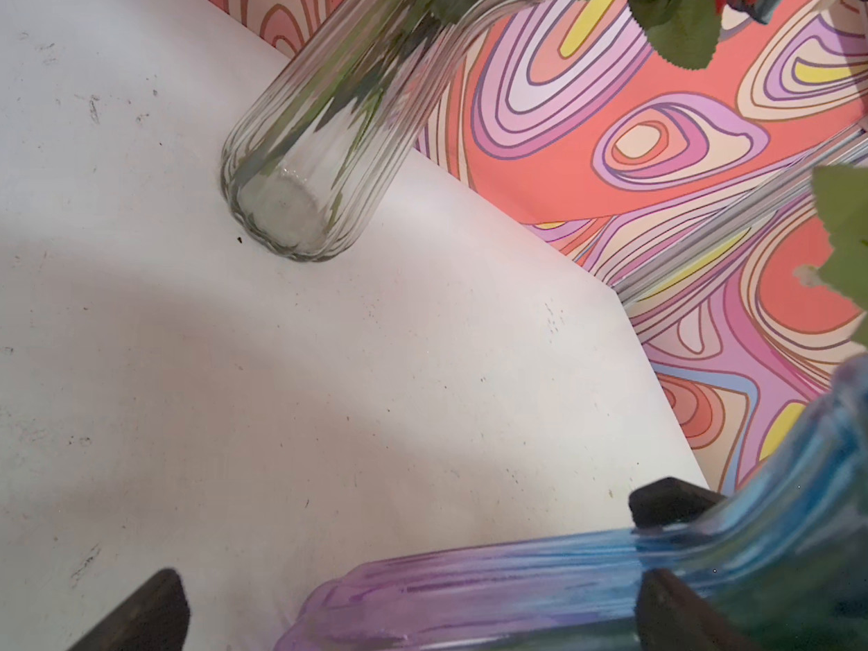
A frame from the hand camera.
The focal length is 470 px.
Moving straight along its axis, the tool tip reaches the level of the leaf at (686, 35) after 22.3 cm.
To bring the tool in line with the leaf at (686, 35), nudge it right.
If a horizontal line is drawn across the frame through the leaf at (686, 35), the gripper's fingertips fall below it.
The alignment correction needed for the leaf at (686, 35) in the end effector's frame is 14.7 cm right and 10.9 cm up.
